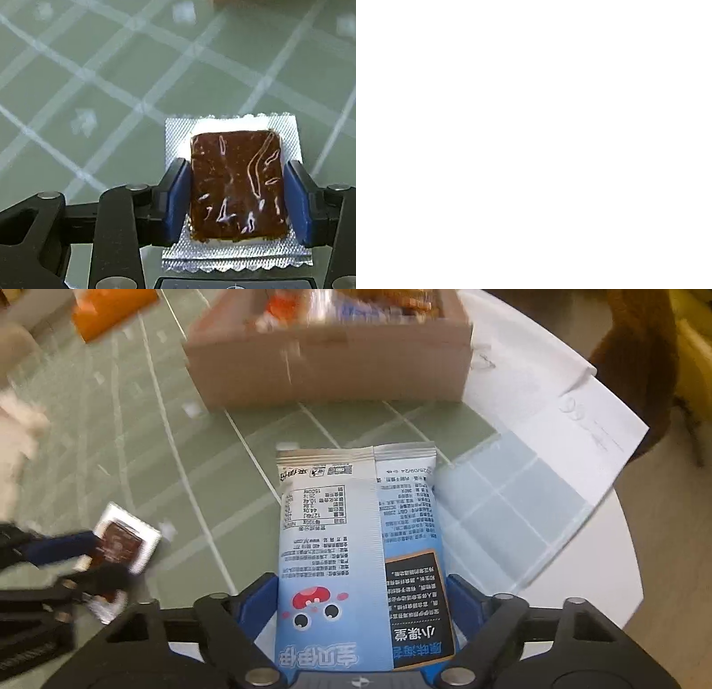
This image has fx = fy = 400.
Which of the green checked cloth near 19,41 or the small brown snack near 236,184 is the shorter distance from the camera?
A) the green checked cloth
B) the small brown snack
B
I need the actual distance from the small brown snack near 236,184 to the green checked cloth near 19,41, not the on-screen one.
A) 19.3 centimetres
B) 32.6 centimetres
A
From where the camera stands, is the surface at 312,218 or the surface at 73,107 closer?
A) the surface at 73,107
B) the surface at 312,218
B
So how far away from us is the surface at 208,19 in this picture?
A) 25.3 centimetres
B) 43.0 centimetres
A
Range to the surface at 0,18?
A) 6.7 centimetres
B) 13.6 centimetres
C) 27.7 centimetres
D) 56.4 centimetres
C
